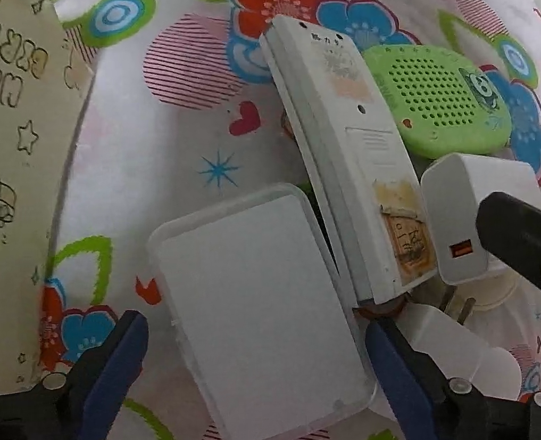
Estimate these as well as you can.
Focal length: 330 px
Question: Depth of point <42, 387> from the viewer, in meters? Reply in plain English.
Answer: The range from the camera to point <42, 387> is 0.059 m.

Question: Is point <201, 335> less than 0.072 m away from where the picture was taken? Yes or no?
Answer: no

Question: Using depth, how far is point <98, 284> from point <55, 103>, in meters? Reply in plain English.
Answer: A string stretched from point <98, 284> to point <55, 103> would measure 0.081 m.

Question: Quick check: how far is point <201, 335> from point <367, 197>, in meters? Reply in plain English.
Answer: Point <201, 335> and point <367, 197> are 0.072 m apart.

